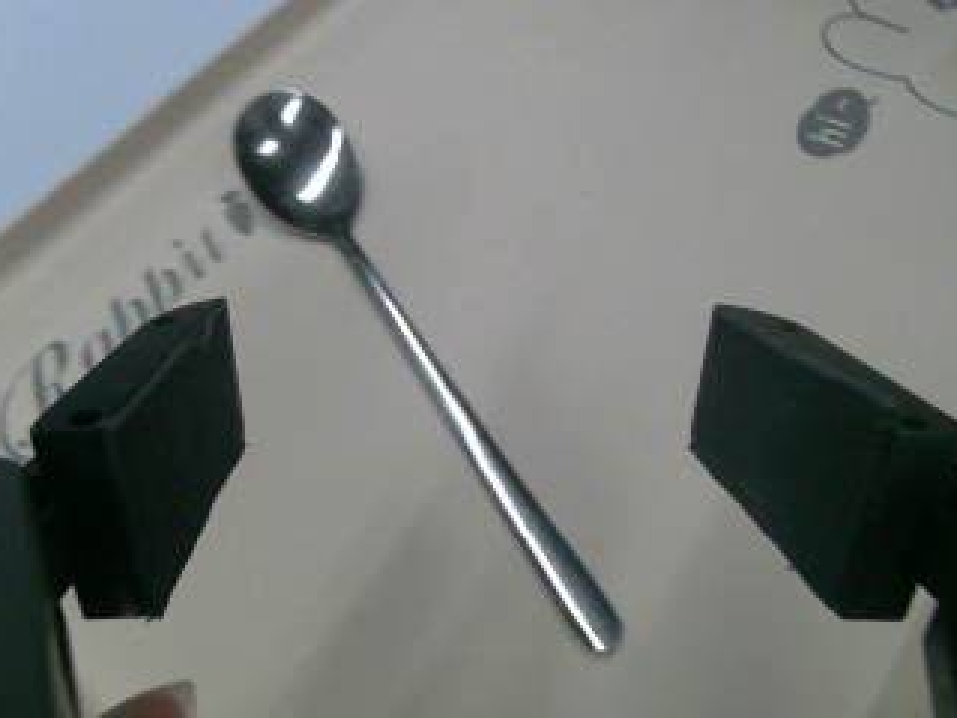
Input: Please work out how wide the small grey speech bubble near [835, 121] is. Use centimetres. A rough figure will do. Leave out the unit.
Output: 2
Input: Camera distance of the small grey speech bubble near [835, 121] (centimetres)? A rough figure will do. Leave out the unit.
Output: 20
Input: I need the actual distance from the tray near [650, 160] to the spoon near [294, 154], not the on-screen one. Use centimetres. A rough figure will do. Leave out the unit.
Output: 11
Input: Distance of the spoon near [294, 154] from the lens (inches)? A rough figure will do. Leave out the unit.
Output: 8
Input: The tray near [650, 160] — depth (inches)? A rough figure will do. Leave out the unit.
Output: 8
